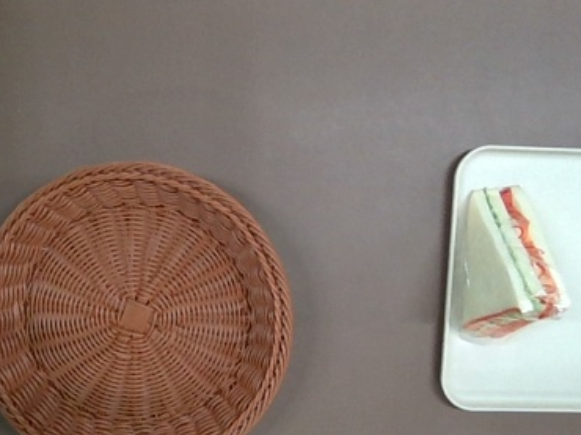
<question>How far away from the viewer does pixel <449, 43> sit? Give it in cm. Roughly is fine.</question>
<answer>63</answer>
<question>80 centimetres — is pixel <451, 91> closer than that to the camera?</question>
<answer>yes</answer>
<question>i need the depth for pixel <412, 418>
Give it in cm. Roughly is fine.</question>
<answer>63</answer>
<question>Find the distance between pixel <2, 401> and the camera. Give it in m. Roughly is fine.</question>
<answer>0.52</answer>
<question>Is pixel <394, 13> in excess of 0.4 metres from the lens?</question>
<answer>yes</answer>
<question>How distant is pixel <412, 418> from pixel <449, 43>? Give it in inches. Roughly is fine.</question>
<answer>15</answer>
